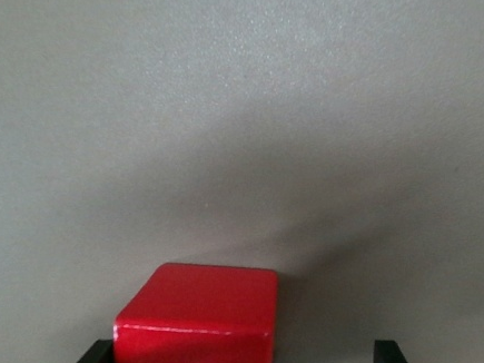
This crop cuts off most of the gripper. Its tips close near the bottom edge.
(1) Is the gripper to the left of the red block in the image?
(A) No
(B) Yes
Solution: A
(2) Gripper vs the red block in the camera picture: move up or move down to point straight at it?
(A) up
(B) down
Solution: A
